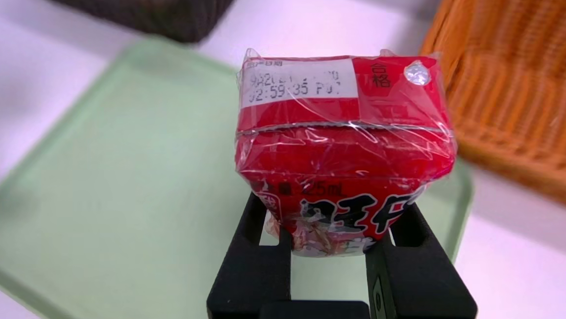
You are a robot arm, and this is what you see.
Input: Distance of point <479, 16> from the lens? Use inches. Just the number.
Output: 11.7
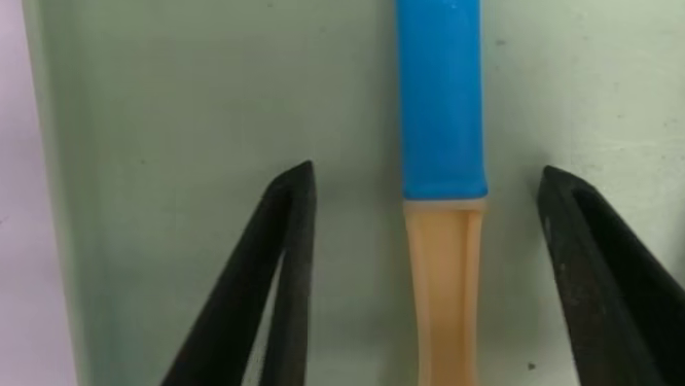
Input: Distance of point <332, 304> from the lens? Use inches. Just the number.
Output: 5.3
